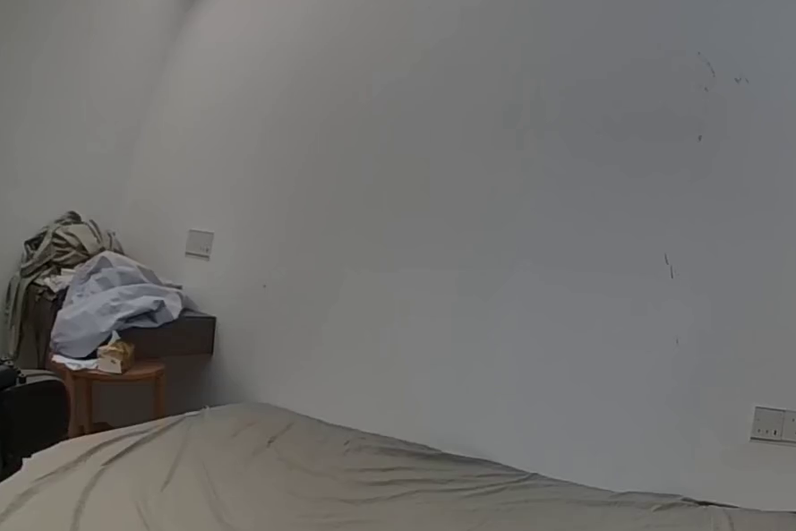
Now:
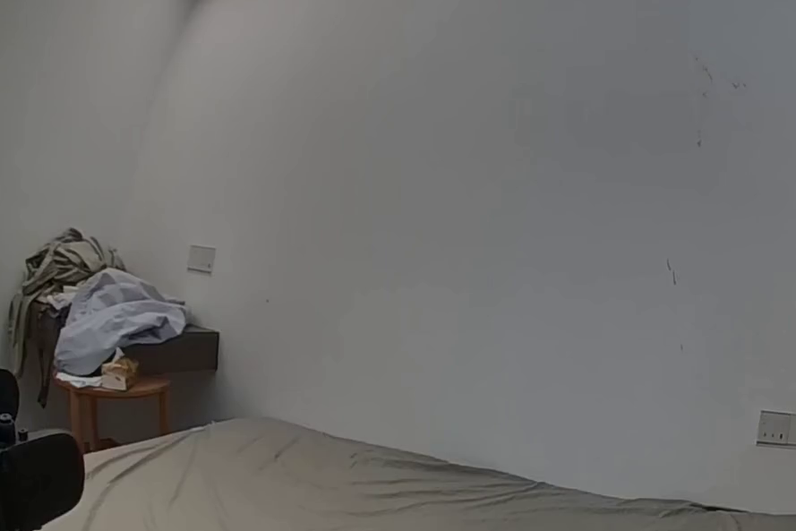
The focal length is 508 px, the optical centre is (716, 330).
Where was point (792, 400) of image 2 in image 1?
[787, 397]
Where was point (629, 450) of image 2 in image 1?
[622, 444]
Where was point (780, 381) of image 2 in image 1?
[775, 377]
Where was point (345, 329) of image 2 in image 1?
[341, 317]
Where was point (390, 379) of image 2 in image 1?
[385, 367]
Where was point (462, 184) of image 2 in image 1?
[461, 173]
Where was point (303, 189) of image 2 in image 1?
[302, 176]
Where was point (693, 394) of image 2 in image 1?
[688, 389]
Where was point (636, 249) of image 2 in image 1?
[633, 242]
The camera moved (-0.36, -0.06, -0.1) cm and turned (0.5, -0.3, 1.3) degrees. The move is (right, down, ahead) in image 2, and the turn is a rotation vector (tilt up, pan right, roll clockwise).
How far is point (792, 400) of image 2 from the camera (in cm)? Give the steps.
In image 1: (787, 397)
Lens distortion: small
With the camera's turn undone = (787, 397) rotated by (-0.5, 0.3, -1.3) degrees = (791, 400)
Disparity in x = 791 − 792 = -1 px, too small to triangulate
Depth by eye ≈ 141.6 cm
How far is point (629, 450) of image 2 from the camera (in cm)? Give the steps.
In image 1: (622, 444)
Lens distortion: small
With the camera's turn undone = (622, 444) rotated by (-0.5, 0.3, -1.3) degrees = (627, 451)
Disparity in x = 627 − 629 = -2 px, too small to triangulate
Depth by eye ≈ 137.0 cm
